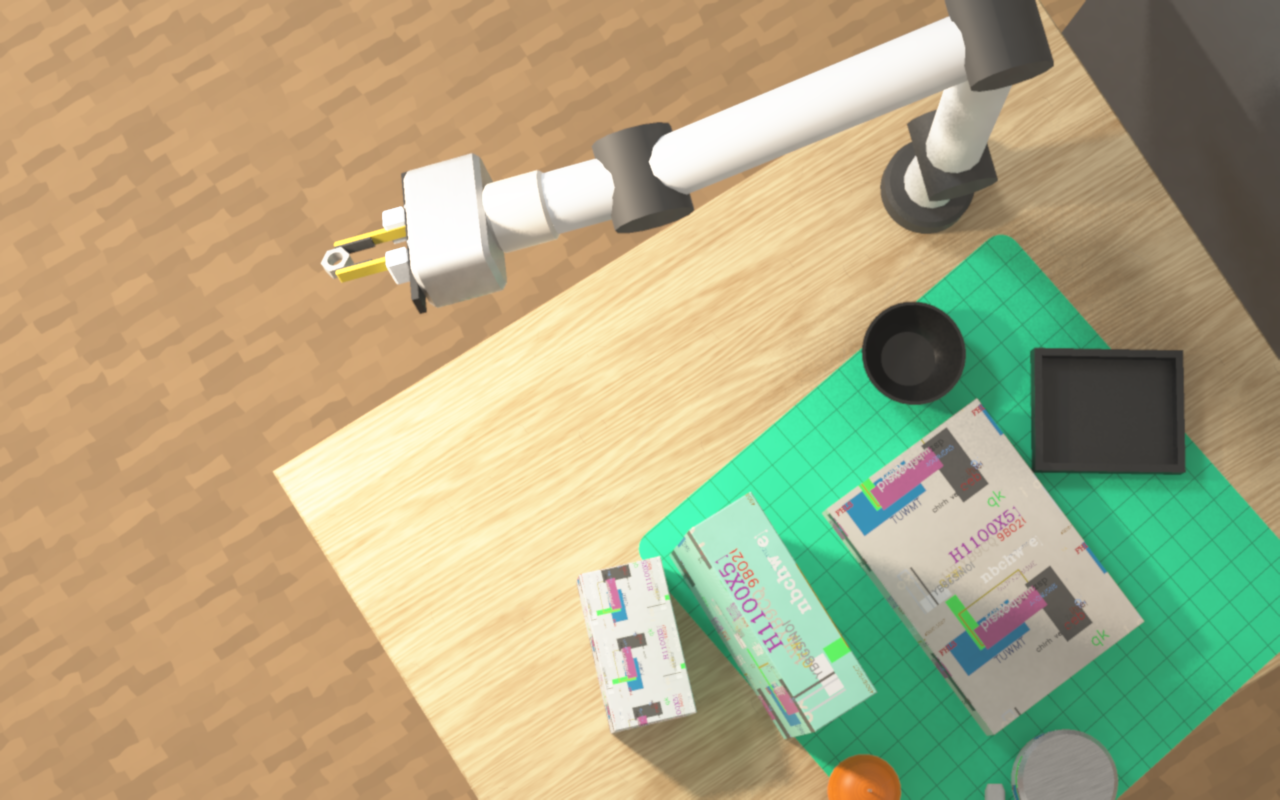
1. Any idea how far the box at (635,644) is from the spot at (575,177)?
0.46 m.
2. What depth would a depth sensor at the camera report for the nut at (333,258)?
2.12 m.
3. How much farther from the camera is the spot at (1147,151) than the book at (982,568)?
0.48 m.
